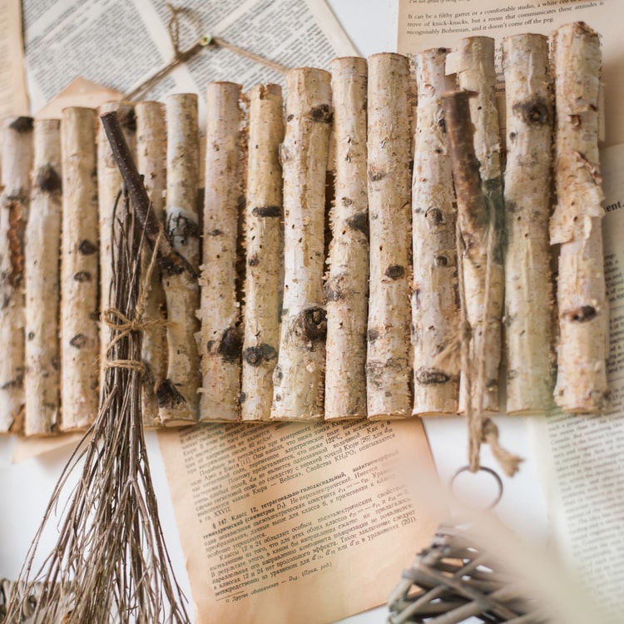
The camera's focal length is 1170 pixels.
The birch log at (580,222): how wide in centimeters? No need to be exact. Leave out the unit.
2

Estimate the actual length of the birch log at (580,222). Use centimeters. No need to be exact. Leave out the unit.
18

